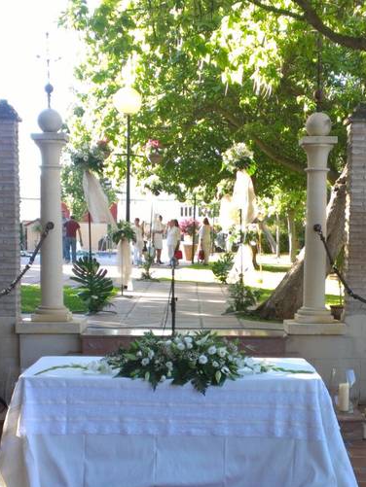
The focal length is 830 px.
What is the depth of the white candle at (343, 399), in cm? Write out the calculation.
Endpoints: (343, 382), (343, 413)
Physical size ≈ 26.1 cm
Apparent size = 413 − 382 = 31 px
Depth = focal length × physical size ÷ apparent size = 830 × 26.1 ÷ 31 = 698.8 cm
